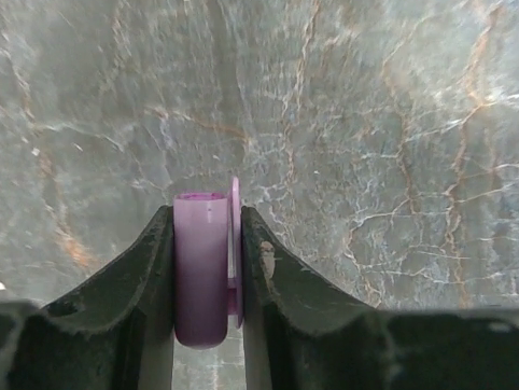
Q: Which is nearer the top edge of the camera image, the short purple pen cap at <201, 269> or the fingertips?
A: the fingertips
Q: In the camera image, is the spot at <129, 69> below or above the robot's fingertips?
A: above
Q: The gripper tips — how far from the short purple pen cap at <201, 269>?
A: approx 1.2 inches
